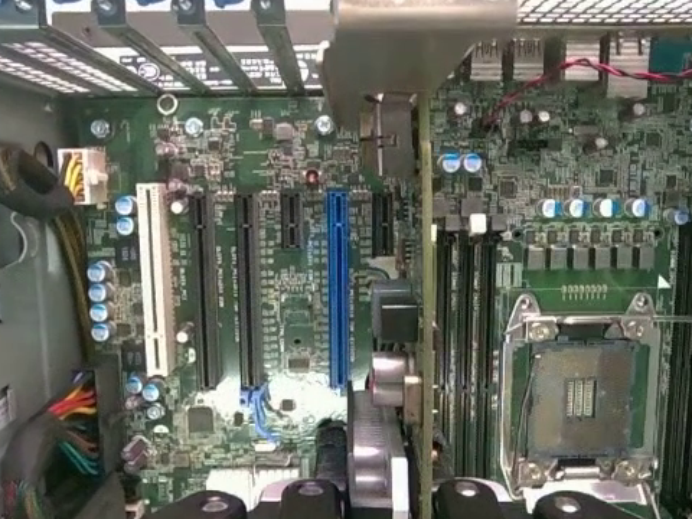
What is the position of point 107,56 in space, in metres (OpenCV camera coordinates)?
(-0.077, -0.065, 0.182)

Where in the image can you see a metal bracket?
[384, 35]

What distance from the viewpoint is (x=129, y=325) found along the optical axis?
26.2 centimetres

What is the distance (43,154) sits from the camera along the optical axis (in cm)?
24.0

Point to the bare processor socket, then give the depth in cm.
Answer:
(586,397), 27.1 cm

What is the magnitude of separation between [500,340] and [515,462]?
0.197 feet

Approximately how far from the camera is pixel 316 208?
0.26 meters

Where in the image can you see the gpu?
(423,276)

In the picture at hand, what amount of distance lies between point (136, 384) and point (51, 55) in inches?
5.80

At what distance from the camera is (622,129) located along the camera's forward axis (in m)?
0.26

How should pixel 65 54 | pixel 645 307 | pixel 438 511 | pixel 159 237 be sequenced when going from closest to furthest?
pixel 438 511
pixel 65 54
pixel 159 237
pixel 645 307

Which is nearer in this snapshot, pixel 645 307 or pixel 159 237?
pixel 159 237

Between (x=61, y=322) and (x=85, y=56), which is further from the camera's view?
(x=61, y=322)

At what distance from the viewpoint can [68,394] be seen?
9.12 inches

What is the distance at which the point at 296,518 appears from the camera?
9.4 cm

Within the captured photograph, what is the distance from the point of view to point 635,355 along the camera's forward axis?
10.53 inches

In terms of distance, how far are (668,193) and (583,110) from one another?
0.06 meters

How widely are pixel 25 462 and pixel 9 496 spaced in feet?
0.04

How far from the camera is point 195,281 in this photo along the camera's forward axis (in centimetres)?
26.1

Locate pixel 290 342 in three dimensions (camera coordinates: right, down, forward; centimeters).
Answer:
(-2.6, 3.9, 26.6)
